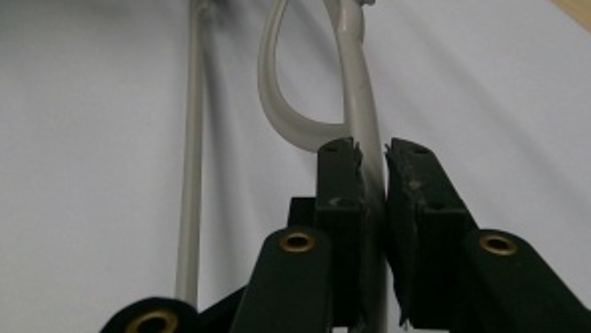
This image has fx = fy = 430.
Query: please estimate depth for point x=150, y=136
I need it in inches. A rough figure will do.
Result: 10 inches
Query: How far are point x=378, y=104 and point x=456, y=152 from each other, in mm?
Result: 56 millimeters
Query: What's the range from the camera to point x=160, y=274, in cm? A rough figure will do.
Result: 20 centimeters
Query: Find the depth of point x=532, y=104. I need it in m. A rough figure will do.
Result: 0.28 meters
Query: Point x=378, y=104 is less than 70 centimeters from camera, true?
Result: yep
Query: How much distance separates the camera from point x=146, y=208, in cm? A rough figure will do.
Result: 22 centimeters
